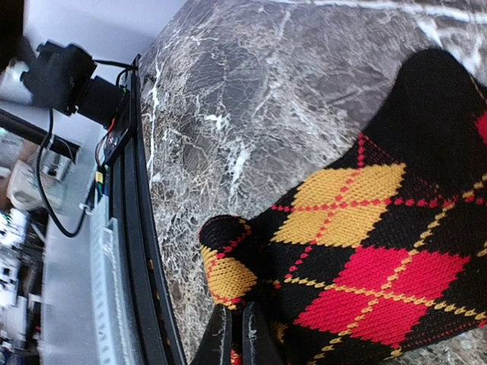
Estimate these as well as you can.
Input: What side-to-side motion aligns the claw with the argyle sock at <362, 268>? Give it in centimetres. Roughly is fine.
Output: 4 centimetres to the right
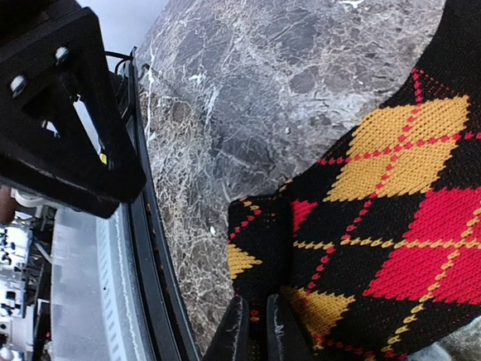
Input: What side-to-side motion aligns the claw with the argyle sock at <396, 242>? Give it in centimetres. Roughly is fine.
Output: 4 centimetres to the right
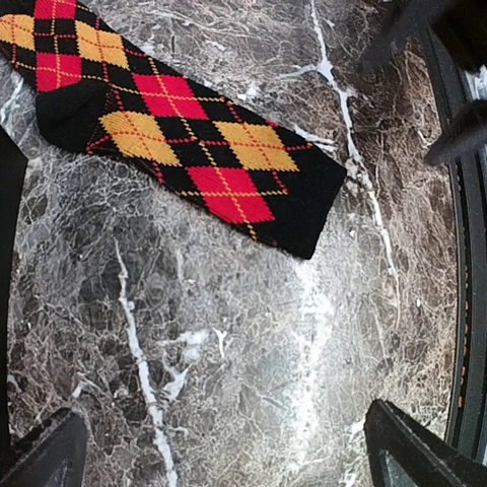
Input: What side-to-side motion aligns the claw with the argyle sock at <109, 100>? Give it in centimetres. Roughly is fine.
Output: 7 centimetres to the left
